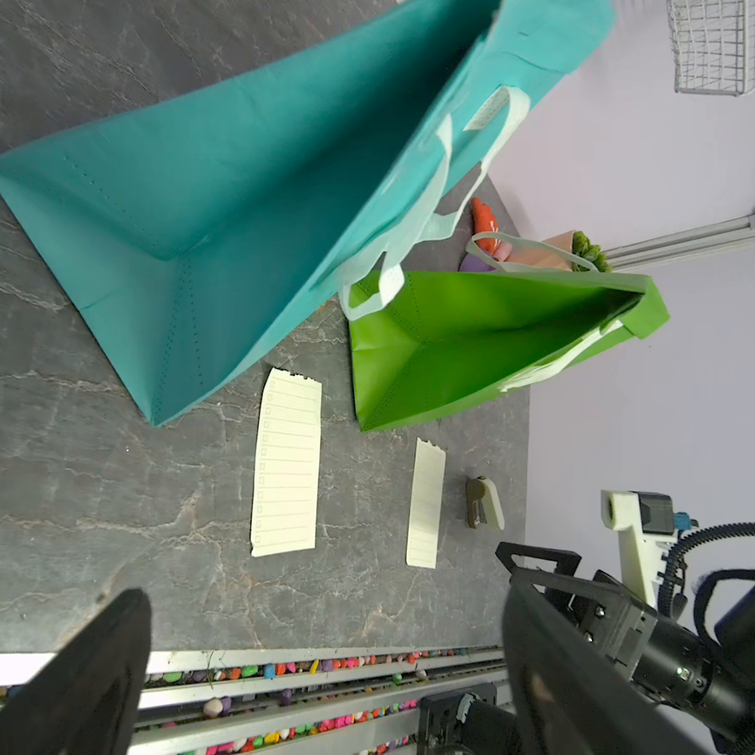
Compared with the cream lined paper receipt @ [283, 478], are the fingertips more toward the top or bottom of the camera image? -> bottom
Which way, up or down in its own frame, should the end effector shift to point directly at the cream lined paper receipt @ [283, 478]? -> down
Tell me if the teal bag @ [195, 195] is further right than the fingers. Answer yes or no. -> no
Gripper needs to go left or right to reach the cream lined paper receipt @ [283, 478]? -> left
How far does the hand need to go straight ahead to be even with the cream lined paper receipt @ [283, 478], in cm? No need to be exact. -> roughly 21 cm
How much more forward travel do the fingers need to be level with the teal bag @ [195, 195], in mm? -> roughly 155 mm
